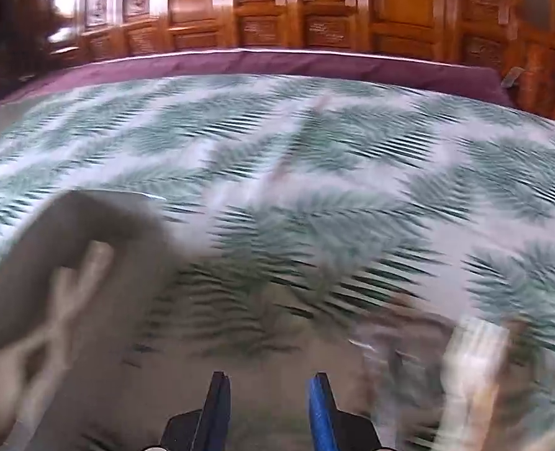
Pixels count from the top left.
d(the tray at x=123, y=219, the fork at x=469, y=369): 27.1 cm.
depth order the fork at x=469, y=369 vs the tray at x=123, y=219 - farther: The tray.
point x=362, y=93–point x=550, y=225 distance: 31.9 cm.
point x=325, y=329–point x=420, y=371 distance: 6.6 cm.
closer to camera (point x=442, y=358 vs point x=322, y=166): Point x=442, y=358.
